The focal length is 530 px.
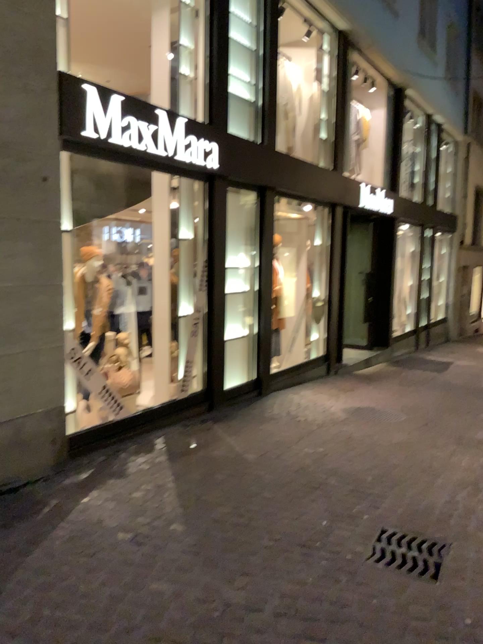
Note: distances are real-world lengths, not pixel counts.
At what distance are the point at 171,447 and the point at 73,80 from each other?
9.48 feet

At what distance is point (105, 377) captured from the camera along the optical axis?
14.8 feet

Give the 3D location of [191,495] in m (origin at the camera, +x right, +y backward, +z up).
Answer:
(-0.32, -3.48, -1.18)

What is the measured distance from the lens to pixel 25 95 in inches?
137

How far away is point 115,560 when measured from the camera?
264 centimetres

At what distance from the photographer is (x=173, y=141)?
4.79 metres

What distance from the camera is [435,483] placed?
3.90 m

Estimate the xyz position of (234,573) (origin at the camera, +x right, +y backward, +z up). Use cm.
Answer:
(-3, -258, -125)

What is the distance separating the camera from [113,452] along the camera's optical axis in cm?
421

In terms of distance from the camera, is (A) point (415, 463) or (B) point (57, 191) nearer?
(B) point (57, 191)

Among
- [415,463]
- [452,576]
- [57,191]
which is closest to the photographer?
[452,576]

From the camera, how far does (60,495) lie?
3363mm

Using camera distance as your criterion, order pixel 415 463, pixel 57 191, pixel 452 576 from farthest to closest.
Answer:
pixel 415 463, pixel 57 191, pixel 452 576

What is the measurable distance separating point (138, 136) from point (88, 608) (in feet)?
11.4

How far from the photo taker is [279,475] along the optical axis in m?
3.91

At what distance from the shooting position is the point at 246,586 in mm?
2475

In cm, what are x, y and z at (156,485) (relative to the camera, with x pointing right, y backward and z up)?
(-57, -361, -115)

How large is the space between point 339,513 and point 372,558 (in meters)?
0.55

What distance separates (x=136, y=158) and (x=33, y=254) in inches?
51.9

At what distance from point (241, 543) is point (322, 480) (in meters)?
1.13

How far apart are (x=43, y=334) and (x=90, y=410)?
0.97 metres
